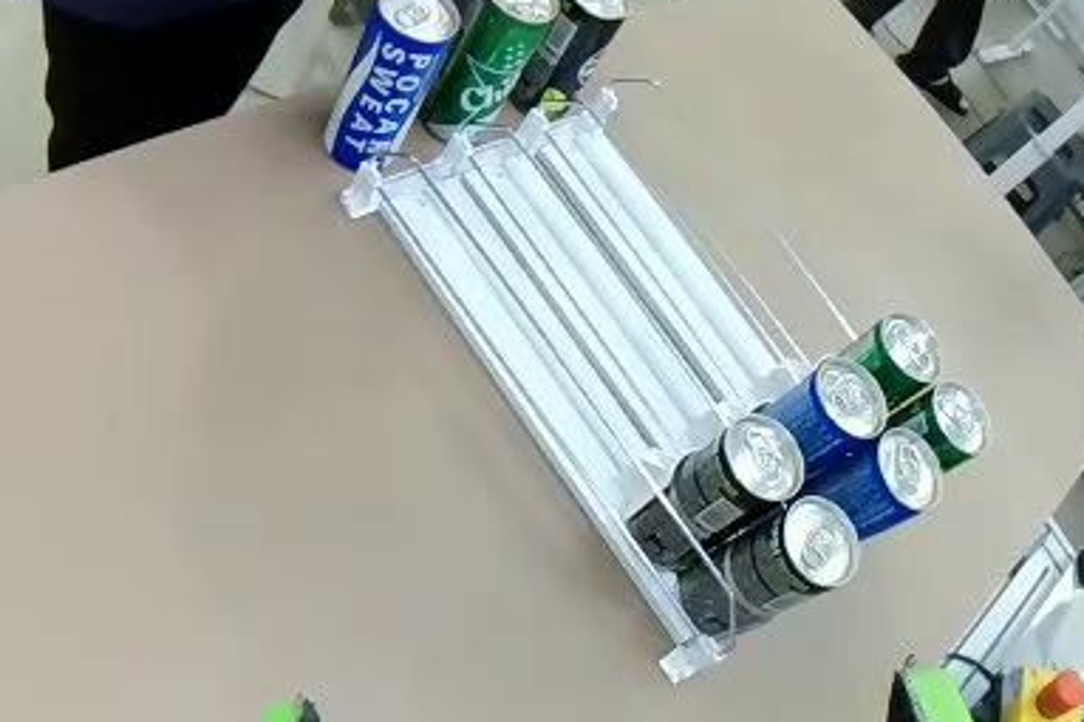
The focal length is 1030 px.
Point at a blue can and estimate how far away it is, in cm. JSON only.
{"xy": [408, 35], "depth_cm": 57.8}
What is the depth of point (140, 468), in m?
0.53
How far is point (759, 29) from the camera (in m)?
0.97
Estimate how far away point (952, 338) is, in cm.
87.6
